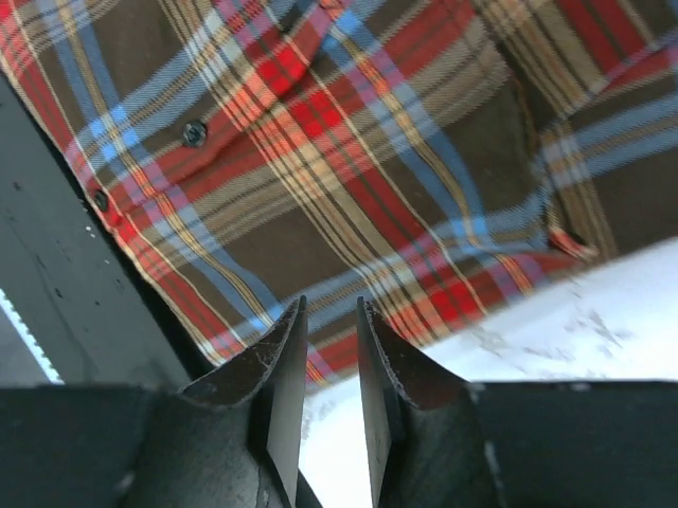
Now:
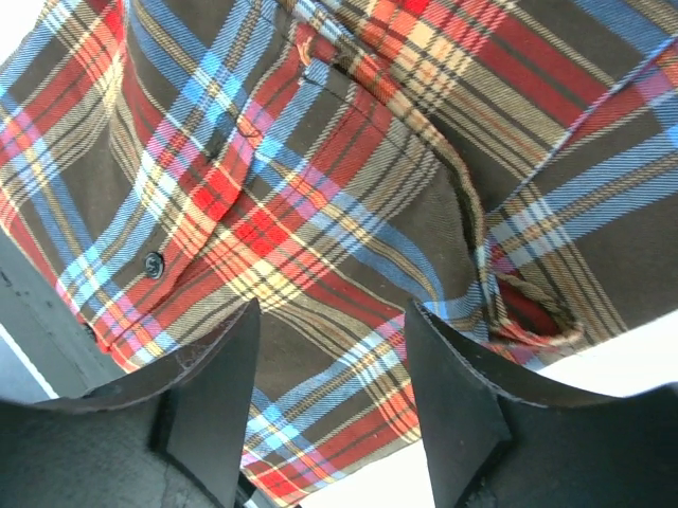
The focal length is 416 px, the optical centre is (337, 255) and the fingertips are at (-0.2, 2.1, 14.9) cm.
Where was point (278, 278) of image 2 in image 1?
[321, 165]
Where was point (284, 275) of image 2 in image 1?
[327, 163]
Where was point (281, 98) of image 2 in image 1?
out of view
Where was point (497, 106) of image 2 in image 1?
[557, 44]
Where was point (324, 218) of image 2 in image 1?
[382, 108]
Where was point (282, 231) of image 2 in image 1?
[338, 114]
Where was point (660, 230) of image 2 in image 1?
[663, 174]
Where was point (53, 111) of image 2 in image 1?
out of view
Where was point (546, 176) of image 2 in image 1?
[579, 117]
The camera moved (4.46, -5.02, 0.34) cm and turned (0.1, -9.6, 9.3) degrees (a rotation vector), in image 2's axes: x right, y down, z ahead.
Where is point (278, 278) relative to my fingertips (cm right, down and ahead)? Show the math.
Match in image 1: (321, 165)
Lens distortion: small
Corrected for the turn = (321, 165) rotated by (-0.1, 9.6, -9.3) degrees = (376, 163)
Shift in y = 163 - 278 = -115 px
Pixels from centre = 163 - 255 = -92 px
Depth = (focal length * move down - pixels from centre * move ahead) / shift = (416 * (-5.02) - (-92) * 0.34) / (-115) = (-2088.32 - (-31.28)) / (-115) = -2057.04 / (-115) = 17.9 cm
Right of the camera = (x - centre x) * depth / focal length = (278 - 337) * 17.9 / 416 = -2.5 cm
Down from the camera = (y - centre y) * depth / focal length = (278 - 255) * 17.9 / 416 = 1.0 cm
From the fingertips = (right, down, depth) - fingertips = (-2.5, 1.0, 17.9) - (-0.2, 2.1, 14.9) = (-2.3, -1.1, 3.0) cm
Would the fingertips close on that exact spot? no
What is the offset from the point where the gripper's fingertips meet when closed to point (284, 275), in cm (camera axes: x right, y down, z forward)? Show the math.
Match in image 1: (327, 163)
Lens distortion: small
Corrected for the turn = (327, 163) rotated by (-0.1, 9.6, -9.3) degrees = (382, 160)
Shift in y = 160 - 275 = -115 px
Pixels from centre = 160 - 255 = -95 px
Depth = (focal length * move down - pixels from centre * move ahead) / shift = (416 * (-5.02) - (-95) * 0.34) / (-115) = (-2088.32 - (-32.3)) / (-115) = -2056.02 / (-115) = 17.9 cm
Right of the camera = (x - centre x) * depth / focal length = (284 - 337) * 17.9 / 416 = -2.3 cm
Down from the camera = (y - centre y) * depth / focal length = (275 - 255) * 17.9 / 416 = 0.9 cm
From the fingertips = (right, down, depth) - fingertips = (-2.3, 0.9, 17.9) - (-0.2, 2.1, 14.9) = (-2.1, -1.2, 3.0) cm
Would the fingertips close on that exact spot? no
